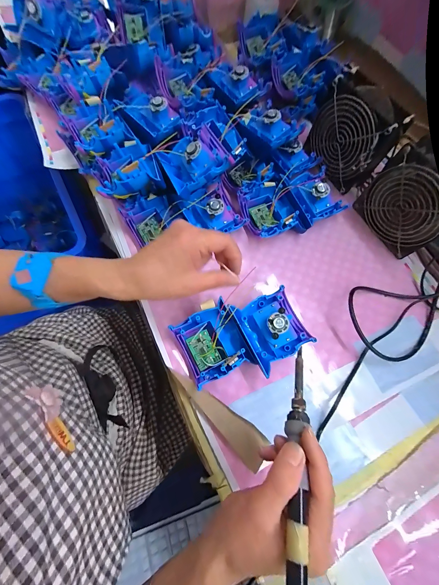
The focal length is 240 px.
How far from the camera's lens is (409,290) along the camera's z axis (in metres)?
0.35

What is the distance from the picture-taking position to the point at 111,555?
0.699 feet

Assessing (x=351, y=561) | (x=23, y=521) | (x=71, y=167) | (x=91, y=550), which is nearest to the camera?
(x=23, y=521)

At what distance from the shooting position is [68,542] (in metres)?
0.18

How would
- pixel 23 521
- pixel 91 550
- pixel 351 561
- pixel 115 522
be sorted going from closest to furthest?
pixel 23 521
pixel 91 550
pixel 115 522
pixel 351 561

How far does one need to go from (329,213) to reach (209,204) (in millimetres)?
189

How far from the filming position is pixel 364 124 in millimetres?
329

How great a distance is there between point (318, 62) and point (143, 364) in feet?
2.06

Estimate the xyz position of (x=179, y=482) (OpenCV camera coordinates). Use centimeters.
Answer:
(-12.2, 58.0, 71.9)

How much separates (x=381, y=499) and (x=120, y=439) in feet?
1.17

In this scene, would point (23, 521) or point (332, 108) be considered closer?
point (23, 521)

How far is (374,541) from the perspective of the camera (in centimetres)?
26.2

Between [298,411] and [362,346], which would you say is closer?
[298,411]

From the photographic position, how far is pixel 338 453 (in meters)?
0.28

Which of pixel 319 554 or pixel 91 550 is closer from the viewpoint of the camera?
pixel 319 554

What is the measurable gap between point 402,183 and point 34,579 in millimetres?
521

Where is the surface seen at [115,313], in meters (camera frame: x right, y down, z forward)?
(-0.227, 0.046, 0.516)

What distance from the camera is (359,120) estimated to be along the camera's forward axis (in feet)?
1.09

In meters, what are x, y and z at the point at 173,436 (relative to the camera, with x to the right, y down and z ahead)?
(-0.084, 0.266, 0.434)

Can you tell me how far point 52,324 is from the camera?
1.382 feet

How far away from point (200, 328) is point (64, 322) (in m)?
0.29

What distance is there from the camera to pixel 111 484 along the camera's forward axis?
0.769ft

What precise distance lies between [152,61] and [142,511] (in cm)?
106.8
